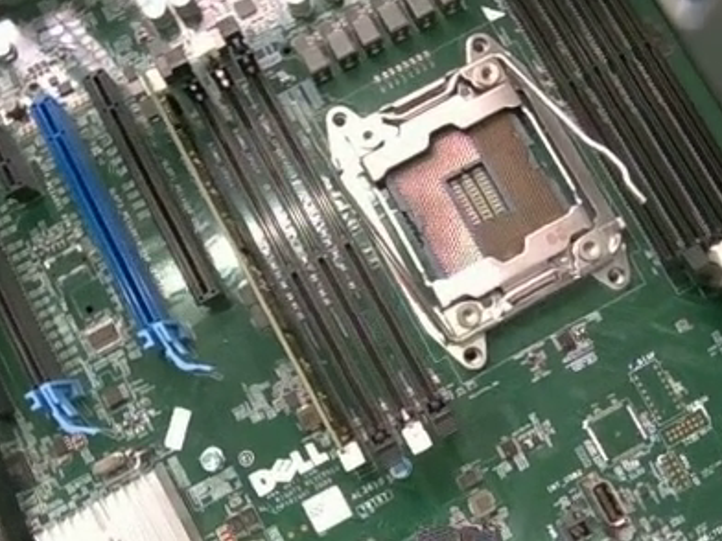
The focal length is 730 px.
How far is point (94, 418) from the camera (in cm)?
24.3
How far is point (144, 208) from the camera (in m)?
0.251
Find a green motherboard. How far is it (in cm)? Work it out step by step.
Pixel: (593, 440)
Edge pixels: (10, 468), (594, 150)
Span in the image = √((594 − 10)² + (468 − 150)²) = 665 px
Actual span ≈ 22.6 cm
Depth = focal length × actual span / span in the image = 730 × 22.6 / 665 = 24.8 cm
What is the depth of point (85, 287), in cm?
24.8
